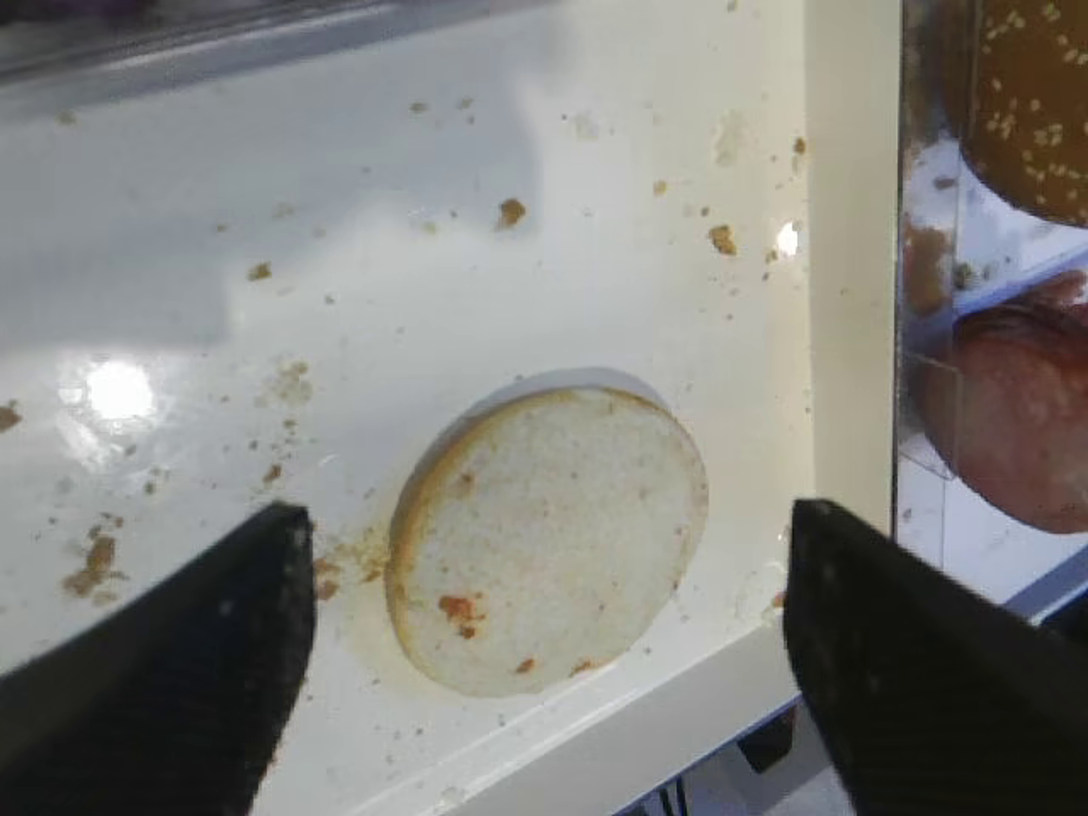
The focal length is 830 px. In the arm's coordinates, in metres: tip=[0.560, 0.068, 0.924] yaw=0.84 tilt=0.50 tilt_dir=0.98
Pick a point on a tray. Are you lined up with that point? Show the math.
Tray: at (266, 288)
Going straight down, the gripper lands at: (371, 392)
Offset right in the image ≈ -0.021 m
Offset up in the image ≈ 0.027 m
Image right, in the arm's axes = (cos(yaw), sin(yaw)) = (cos(0.84), sin(0.84)) = (0.667, 0.745)
Image up, in the arm's axes = (-sin(yaw), cos(yaw)) = (-0.745, 0.667)
Move = offset right * image right + offset up * image up = -0.021 * (0.667, 0.745) + 0.027 * (-0.745, 0.667) = (-0.034, 0.002) m
Target = tip + move = (0.560, 0.068) + (-0.034, 0.002) = (0.526, 0.070) m
Distance to move = sqrt((-0.034)^2 + 0.002^2) = 0.034 m
Lined up (within 0.02 m)? 0.034 >= 0.02, so no
